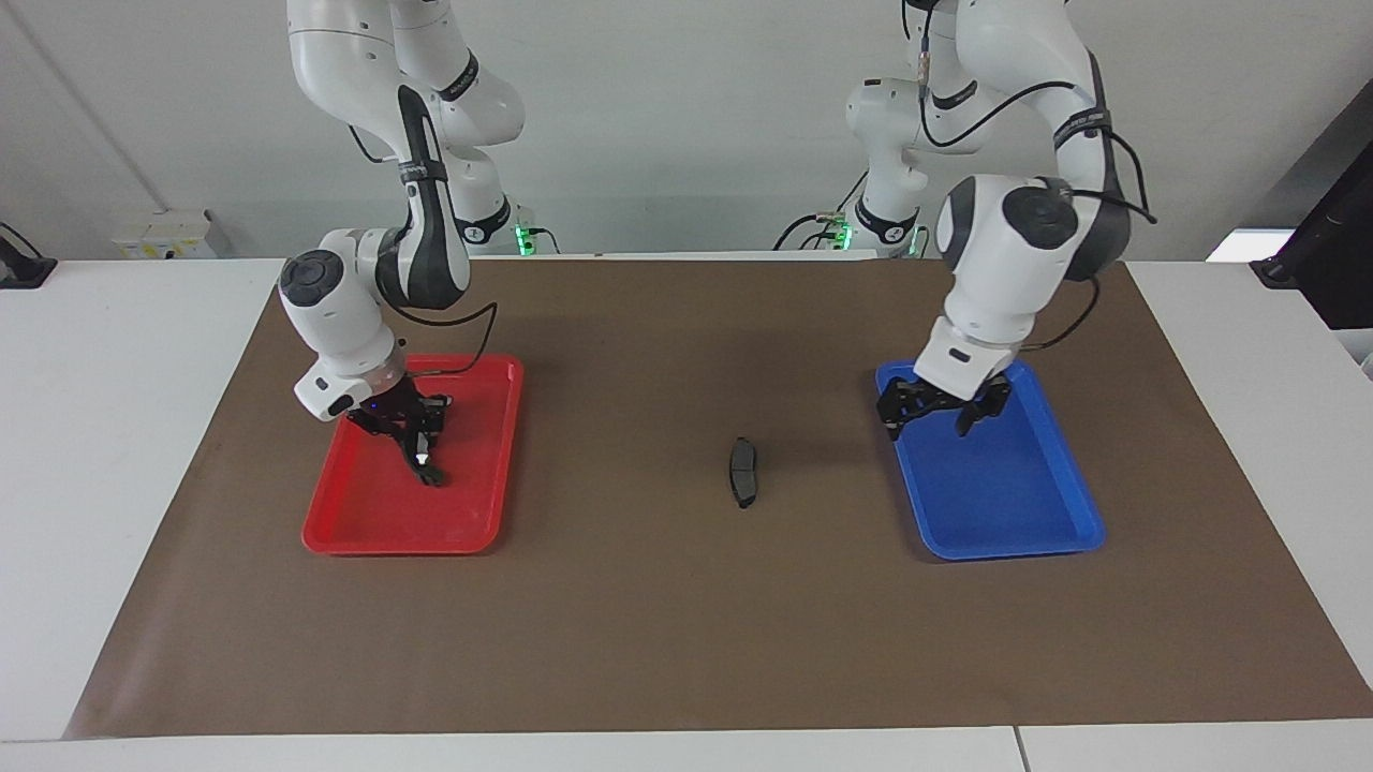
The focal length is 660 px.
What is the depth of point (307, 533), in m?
0.89
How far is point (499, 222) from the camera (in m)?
1.29
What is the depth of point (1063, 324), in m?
1.17
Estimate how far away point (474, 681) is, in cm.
81.1
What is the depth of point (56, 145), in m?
1.67
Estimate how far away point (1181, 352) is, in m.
1.14
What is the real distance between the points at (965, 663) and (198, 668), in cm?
95.4
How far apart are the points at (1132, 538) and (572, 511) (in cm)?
80.0
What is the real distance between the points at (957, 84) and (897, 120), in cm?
10.5
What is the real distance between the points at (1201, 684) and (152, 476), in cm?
145.2
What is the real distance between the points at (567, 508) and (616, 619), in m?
0.17
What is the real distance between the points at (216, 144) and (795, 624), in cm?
184.3
